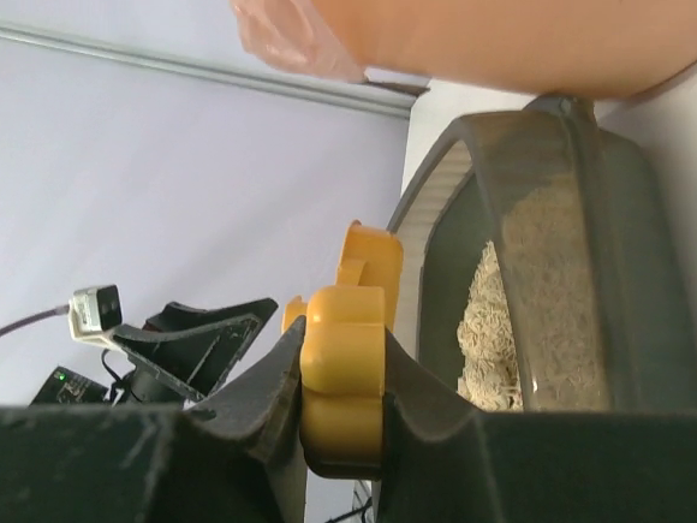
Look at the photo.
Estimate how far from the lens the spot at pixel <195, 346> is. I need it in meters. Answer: 0.399 meters
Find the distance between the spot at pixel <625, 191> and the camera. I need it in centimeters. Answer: 24.3 centimeters
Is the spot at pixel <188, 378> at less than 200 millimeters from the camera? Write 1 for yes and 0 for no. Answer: 0
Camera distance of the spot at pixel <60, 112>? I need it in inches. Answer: 34.2 inches
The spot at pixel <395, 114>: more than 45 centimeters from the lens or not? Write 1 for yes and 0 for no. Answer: 1
